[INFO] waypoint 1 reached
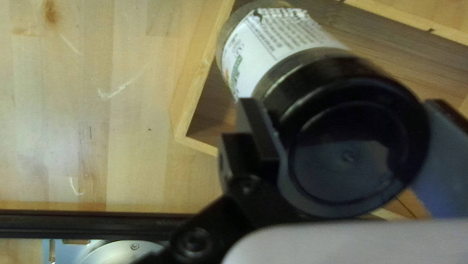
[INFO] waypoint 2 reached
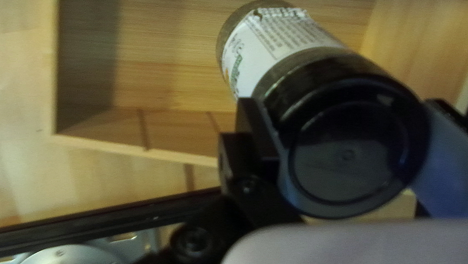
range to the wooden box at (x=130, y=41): 0.35 metres
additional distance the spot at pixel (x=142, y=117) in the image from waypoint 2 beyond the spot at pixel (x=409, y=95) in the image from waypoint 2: 0.20 metres
